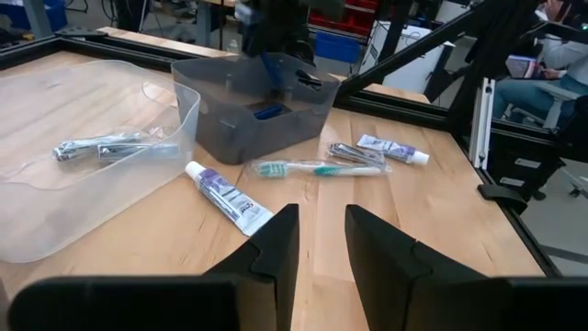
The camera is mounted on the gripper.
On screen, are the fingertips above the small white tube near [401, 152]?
No.
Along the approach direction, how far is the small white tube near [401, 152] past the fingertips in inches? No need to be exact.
12 inches ahead.
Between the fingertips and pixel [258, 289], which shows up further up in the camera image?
In the camera image, the fingertips appear further up.
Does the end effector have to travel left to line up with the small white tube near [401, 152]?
no
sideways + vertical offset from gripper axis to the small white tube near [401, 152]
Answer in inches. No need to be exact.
Move the gripper 5 inches to the right and 3 inches down.
